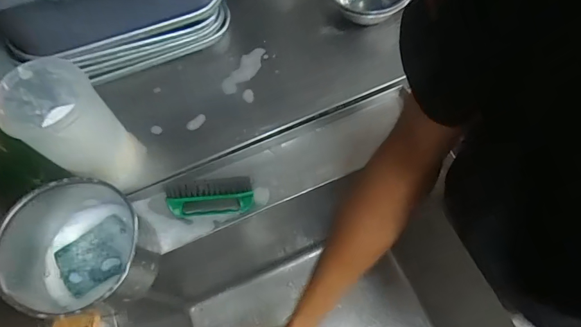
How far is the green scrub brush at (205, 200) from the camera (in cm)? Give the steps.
Opposite edges: (166, 202), (253, 193)
Real size across the view ~ 13.5 cm
Size in pixels = sqrt((253 - 166)**2 + (202 - 193)**2) = 87 px
Focal length ~ 380 px
Depth = focal length * real size / size in pixels = 380 * 13.5 / 87 = 59.0 cm
